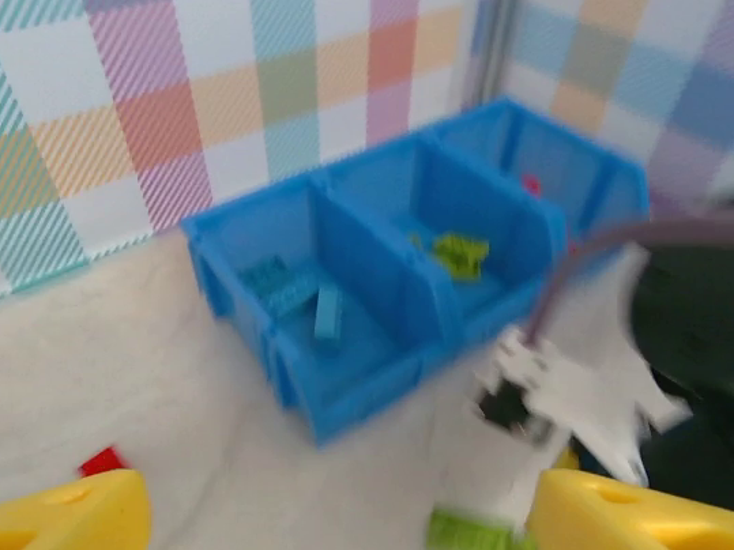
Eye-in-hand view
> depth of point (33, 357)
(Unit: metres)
Around 0.516 metres
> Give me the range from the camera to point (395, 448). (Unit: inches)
Around 18.3 inches
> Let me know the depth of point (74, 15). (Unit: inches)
Around 19.6 inches
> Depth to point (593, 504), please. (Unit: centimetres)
Around 7.5 centimetres
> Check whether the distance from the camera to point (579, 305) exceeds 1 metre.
No
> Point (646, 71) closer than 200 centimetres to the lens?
Yes
